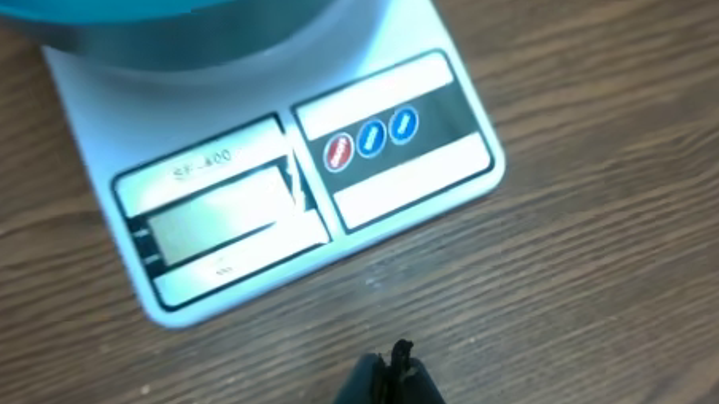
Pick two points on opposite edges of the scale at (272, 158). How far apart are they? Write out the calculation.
Actual size: about 15.1 cm
Edge pixels: (97, 196), (454, 47)
Apparent size = sqrt((454 - 97)^2 + (196 - 47)^2) = 387 px
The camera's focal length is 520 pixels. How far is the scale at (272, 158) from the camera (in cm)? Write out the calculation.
Distance from the camera = focal length * actual size / apparent size = 520 * 15.1 / 387 = 20.3 cm
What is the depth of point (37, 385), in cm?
19.4
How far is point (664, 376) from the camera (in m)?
0.212
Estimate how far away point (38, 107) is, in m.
0.219
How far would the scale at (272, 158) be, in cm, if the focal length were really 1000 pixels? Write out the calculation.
Distance from the camera = focal length * actual size / apparent size = 1000 * 15.1 / 387 = 39.0 cm
